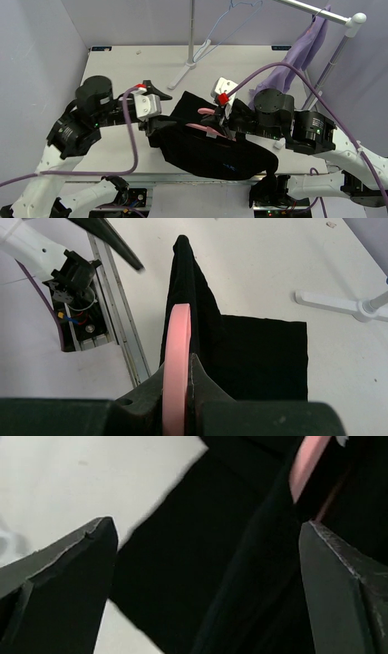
Moving forward 2 centimetres along where it's aimed, does the hand stay short of the t-shirt located at <253, 600>?
[a] Yes [b] No
b
Which way is the t-shirt located at <253, 600> from the gripper, left or right?
[a] right [b] left
a
